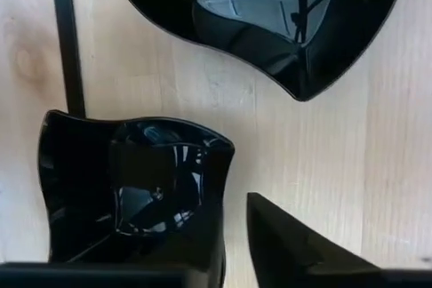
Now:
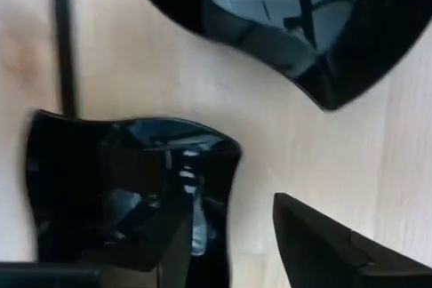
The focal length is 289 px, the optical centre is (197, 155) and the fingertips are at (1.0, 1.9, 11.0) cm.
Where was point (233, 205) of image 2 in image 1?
[228, 196]
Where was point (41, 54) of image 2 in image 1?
[50, 64]
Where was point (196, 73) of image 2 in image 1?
[189, 74]
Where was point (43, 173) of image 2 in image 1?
[57, 170]
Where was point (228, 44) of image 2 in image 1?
[218, 48]
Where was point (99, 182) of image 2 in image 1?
[109, 177]
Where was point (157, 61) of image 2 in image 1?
[154, 65]
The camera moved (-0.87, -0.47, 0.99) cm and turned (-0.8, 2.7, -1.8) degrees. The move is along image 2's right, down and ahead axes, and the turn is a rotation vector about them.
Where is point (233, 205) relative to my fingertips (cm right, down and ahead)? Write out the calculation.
Same point in image 1: (228, 196)
Lens distortion: small
With the camera's turn undone = (228, 196) rotated by (0.8, -2.7, 1.8) degrees = (213, 192)
Shift in x = 213 − 233 = -20 px
Pixels from centre = 213 − 197 = 16 px
Depth = (focal length × move right − pixels from centre × move ahead) / shift = (289 × (-0.87) − 16 × 0.99) / (-20) = (-251.43 − 15.84) / (-20) = -267.27 / (-20) = 13.4 cm
Right of the camera = (x − centre x) × depth / focal length = (233 − 197) × 13.4 / 289 = 1.7 cm
Down from the camera = (y − centre y) × depth / focal length = (205 − 155) × 13.4 / 289 = 2.3 cm
Offset = (right, down, depth) − fingertips = (1.7, 2.3, 13.4) − (1.0, 1.9, 11.0) = (0.7, 0.4, 2.4) cm
If I closed now, would that point be between the fingertips? no
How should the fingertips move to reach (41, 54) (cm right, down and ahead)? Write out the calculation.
Same point in image 1: (50, 64)
Lens distortion: small
With the camera's turn undone = (50, 64) rotated by (0.8, -2.7, 1.8) degrees = (35, 52)
Shift in x = 35 − 41 = -6 px, too small to triangulate
Depth by eye ≈ 14.1 cm
Right of the camera = (x − centre x) × depth / focal length = (41 − 197) × 14.1 / 289 = -7.6 cm
Down from the camera = (y − centre y) × depth / focal length = (54 − 155) × 14.1 / 289 = -4.9 cm
Offset = (right, down, depth) − fingertips = (-7.6, -4.9, 14.1) − (1.0, 1.9, 11.0) = (-8.6, -6.8, 3.1) cm
If I closed now, would that point be between the fingertips? no
